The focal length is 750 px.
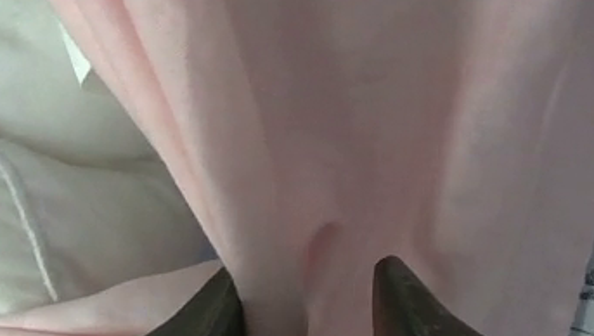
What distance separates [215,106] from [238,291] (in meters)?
0.030

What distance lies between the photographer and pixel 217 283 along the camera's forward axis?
0.404 feet

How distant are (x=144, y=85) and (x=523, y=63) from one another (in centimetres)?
9.7

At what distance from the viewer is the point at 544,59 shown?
7.12 inches

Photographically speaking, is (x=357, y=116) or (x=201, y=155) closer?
(x=201, y=155)

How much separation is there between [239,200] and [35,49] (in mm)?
67

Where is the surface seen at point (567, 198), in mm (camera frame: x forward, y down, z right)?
(209, 9, 76)

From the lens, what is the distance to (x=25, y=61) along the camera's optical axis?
0.164 metres

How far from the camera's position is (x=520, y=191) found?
0.190m

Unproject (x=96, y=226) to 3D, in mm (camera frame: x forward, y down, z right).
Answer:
(174, 13, -46)

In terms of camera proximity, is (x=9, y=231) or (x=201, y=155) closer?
(x=201, y=155)

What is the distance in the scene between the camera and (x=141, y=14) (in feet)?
0.398

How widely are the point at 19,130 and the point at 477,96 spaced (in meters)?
0.107

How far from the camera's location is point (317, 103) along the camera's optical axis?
175 mm

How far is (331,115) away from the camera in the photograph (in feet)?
0.582

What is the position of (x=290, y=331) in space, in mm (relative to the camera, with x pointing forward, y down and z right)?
(134, 29, -1)

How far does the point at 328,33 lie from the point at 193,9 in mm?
59

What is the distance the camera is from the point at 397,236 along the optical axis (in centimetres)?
18.8

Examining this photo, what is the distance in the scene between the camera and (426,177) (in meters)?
0.186

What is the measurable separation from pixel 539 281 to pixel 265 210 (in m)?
0.116
